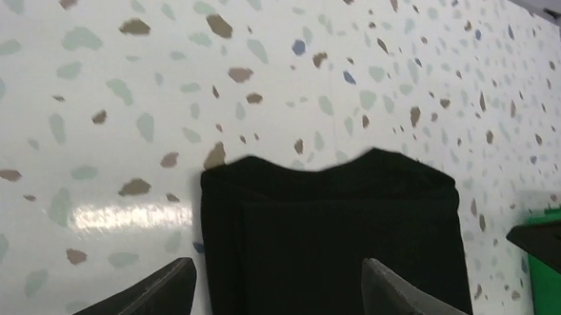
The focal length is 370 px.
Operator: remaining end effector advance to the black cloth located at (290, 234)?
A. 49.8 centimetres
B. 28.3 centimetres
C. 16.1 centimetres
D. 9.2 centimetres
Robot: D
